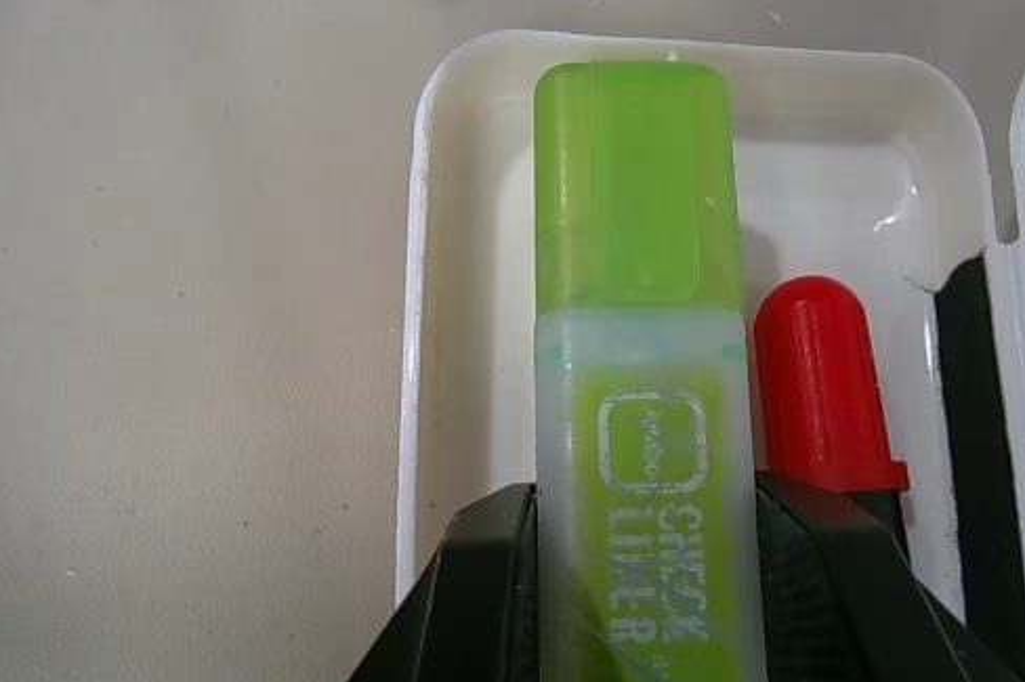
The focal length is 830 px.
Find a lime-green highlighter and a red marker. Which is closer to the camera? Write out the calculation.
Lime-green highlighter: at (633, 496), depth ≈ 8.6 cm
Red marker: at (824, 380), depth ≈ 11.5 cm
Compare the depths: 8.6 < 11.5
Answer: lime-green highlighter
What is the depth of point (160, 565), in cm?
12.4
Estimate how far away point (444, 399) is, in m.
0.125
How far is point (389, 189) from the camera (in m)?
0.137
